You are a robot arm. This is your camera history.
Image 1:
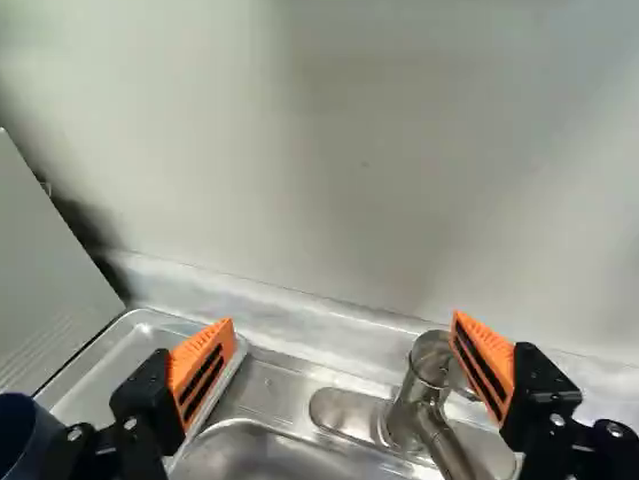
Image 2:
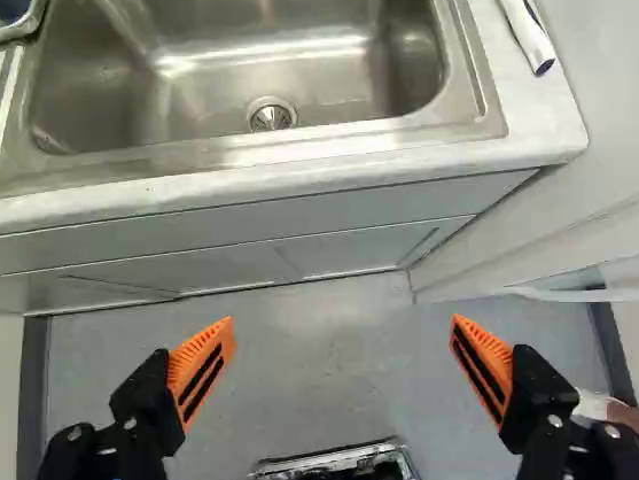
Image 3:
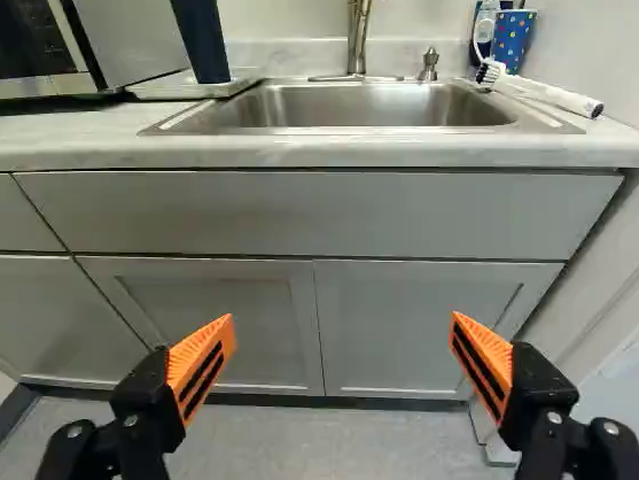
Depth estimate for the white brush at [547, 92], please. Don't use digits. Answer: Forty-eight centimetres.
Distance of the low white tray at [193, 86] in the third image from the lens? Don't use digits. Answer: Sixty-one centimetres.
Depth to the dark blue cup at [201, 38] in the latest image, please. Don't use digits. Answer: Fifty-eight centimetres.
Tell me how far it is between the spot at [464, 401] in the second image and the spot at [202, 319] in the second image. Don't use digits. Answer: One hundred eleven centimetres.
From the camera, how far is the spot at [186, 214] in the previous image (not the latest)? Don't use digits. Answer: Thirty-five centimetres.
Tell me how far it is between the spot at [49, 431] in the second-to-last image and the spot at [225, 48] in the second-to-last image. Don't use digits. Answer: One hundred fifty-two centimetres.
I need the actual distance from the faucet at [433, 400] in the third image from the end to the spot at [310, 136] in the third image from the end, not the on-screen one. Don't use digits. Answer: Twenty-eight centimetres.
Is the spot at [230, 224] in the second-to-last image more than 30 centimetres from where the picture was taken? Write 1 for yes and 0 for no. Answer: 1
